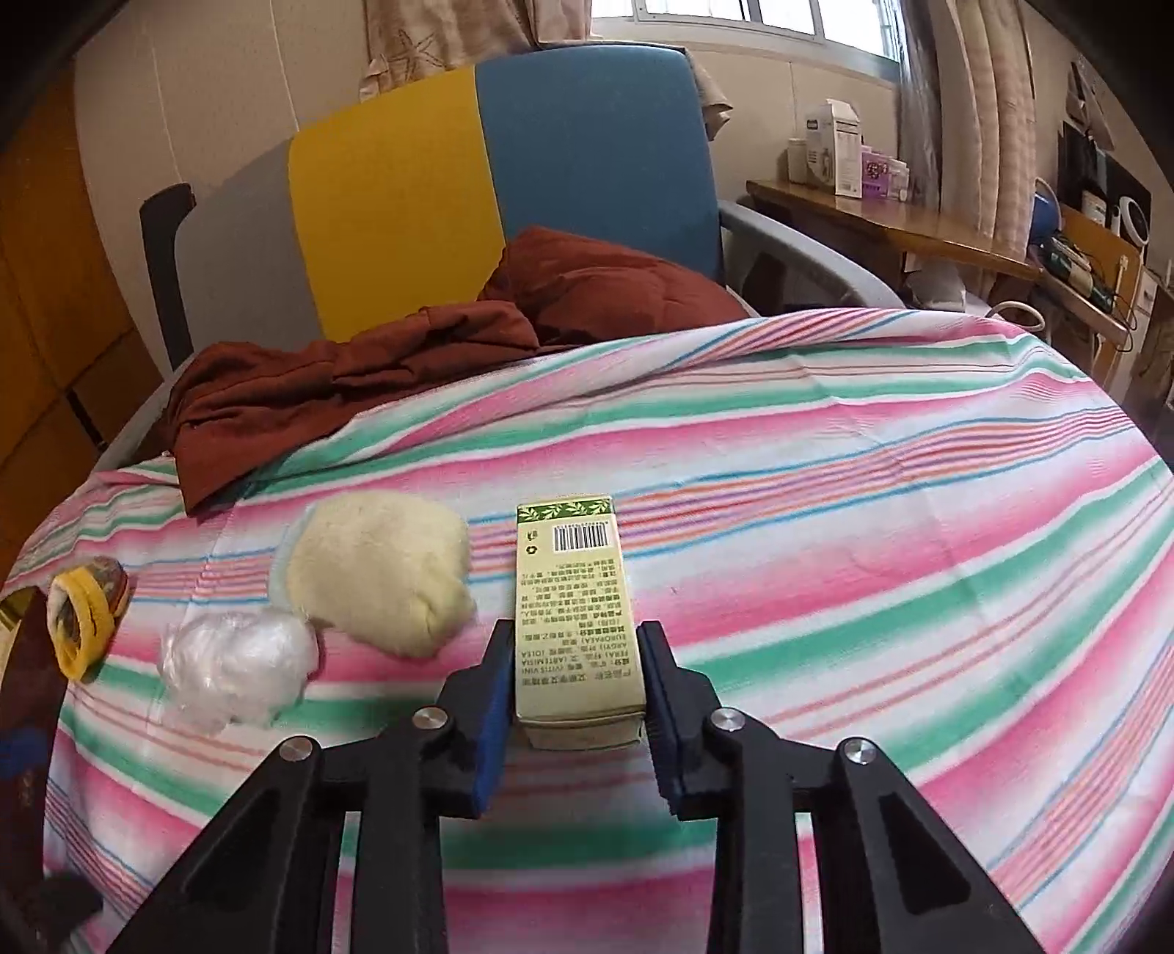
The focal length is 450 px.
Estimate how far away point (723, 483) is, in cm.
18.1
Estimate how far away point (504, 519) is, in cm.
18.5
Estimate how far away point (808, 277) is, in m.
0.443
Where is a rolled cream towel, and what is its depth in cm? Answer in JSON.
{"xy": [382, 569], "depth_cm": 12.9}
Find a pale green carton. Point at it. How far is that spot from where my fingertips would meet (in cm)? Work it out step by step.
Where the fingertips would meet: at (579, 636), depth ≈ 12.9 cm
Pale green carton: at (577, 624), depth ≈ 10.9 cm
Ahead = object depth - fingertip depth = 10.9 - 12.9 = -2.0 cm
Right of the fingertips ≈ -0.1 cm
Down from the fingertips ≈ -0.9 cm
Distance = sqrt(ahead^2 + right^2 + down^2) = sqrt((-2.0)^2 + (-0.1)^2 + (-0.9)^2) = 2.2 cm
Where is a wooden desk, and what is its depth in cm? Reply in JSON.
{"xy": [880, 213], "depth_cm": 52.8}
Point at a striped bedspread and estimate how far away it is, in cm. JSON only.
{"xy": [843, 529], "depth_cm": 15.5}
